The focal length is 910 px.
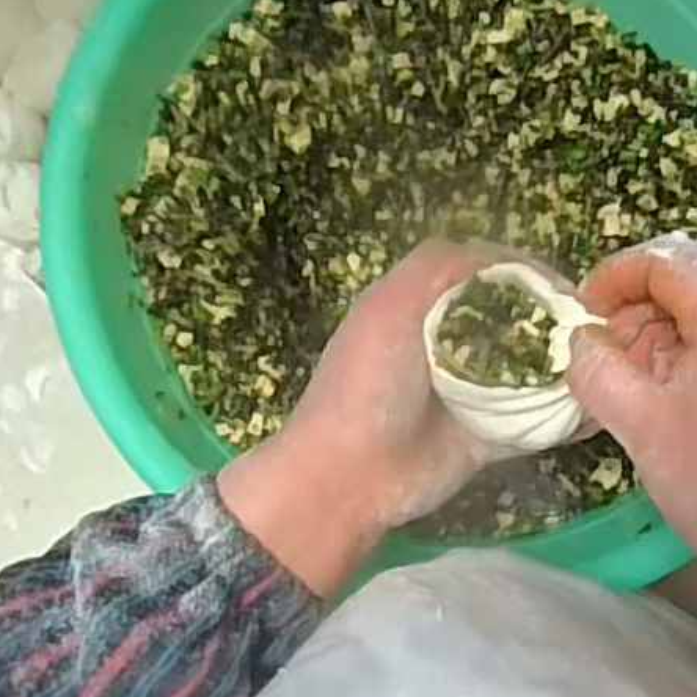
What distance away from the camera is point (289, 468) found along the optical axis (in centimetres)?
31.6

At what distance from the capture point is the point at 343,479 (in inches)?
12.41

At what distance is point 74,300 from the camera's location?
1.378 ft

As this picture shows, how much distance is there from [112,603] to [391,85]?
0.322 meters

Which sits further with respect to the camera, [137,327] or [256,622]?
[137,327]

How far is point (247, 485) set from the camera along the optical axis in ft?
1.050

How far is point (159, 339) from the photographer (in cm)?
46.3

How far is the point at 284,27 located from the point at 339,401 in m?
0.256

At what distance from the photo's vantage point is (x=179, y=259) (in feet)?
1.497

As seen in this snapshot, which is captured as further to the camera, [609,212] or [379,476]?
[609,212]

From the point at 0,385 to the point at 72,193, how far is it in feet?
0.619

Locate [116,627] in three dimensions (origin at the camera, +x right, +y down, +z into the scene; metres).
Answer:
(-0.072, 0.088, 0.292)

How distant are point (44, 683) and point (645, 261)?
9.27 inches

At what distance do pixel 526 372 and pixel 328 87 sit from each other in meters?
0.256

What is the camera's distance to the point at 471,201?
0.538 metres

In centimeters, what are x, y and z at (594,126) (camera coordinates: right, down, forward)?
(13.7, -12.3, 50.3)

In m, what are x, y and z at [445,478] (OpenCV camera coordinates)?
(0.037, 0.050, 0.342)

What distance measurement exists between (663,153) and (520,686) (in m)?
0.370

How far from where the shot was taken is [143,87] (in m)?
0.462

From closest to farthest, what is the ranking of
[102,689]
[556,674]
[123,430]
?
[556,674], [102,689], [123,430]

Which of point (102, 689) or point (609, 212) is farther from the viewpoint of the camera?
point (609, 212)

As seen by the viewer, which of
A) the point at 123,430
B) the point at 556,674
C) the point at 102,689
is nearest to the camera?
the point at 556,674

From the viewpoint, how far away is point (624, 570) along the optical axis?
387 millimetres
